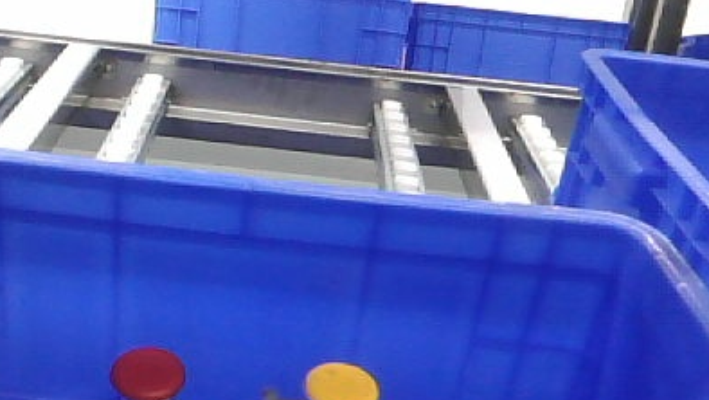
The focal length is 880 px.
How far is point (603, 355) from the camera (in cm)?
45.6
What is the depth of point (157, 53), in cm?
102.8
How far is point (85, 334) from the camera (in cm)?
49.2
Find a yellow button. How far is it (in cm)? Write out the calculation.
Pixel: (339, 388)
Edge pixels: (306, 390), (378, 390)
Size in pixels = 378 - 306 = 72 px
Physical size ≈ 3.6 cm
Distance = focal length × physical size / size in pixels = 880 × 3.6 / 72 = 44.0 cm
